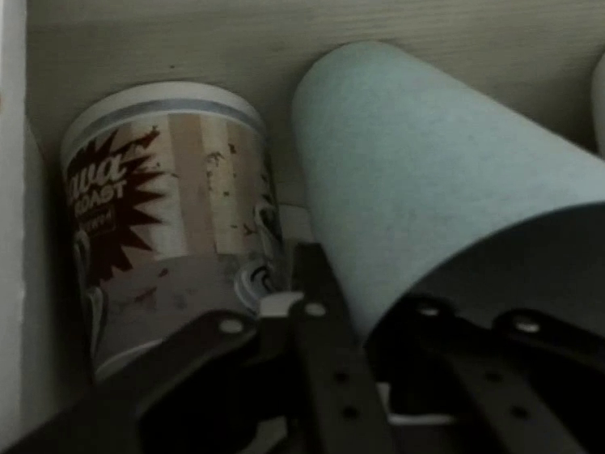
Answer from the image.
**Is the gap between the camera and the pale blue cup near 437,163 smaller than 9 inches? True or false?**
true

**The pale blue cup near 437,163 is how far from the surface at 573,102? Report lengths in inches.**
7.8 inches

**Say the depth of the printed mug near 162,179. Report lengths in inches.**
8.1 inches

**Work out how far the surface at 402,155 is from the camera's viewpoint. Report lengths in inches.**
5.9 inches

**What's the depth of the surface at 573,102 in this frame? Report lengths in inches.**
12.1 inches

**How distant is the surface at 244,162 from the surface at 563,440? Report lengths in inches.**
6.2 inches

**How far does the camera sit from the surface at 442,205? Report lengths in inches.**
5.2 inches

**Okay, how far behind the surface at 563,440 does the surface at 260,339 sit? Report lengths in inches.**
1.5 inches

